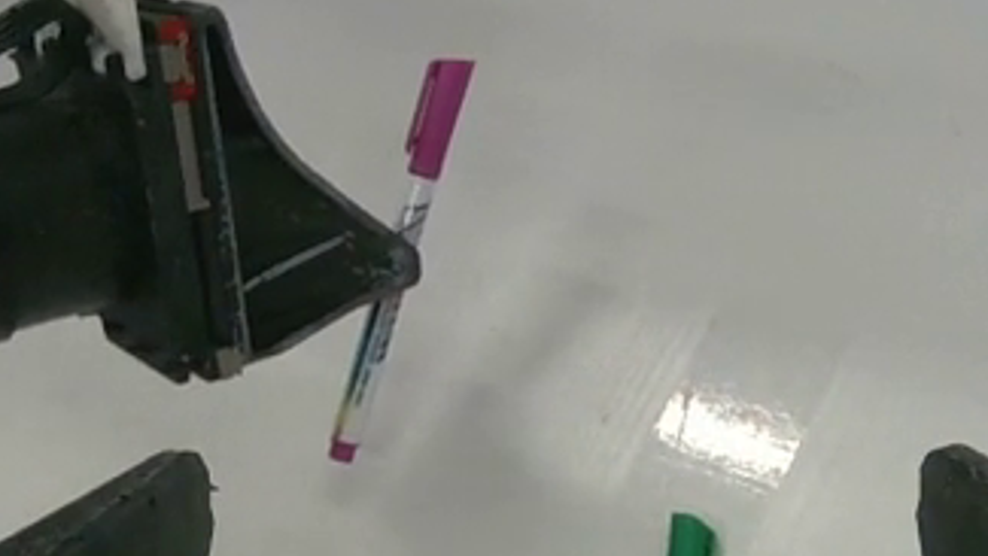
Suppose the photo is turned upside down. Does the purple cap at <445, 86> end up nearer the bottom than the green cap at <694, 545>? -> yes
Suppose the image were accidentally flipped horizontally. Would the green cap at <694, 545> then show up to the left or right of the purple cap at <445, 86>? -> left
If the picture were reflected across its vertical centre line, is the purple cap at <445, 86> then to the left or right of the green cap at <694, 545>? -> right
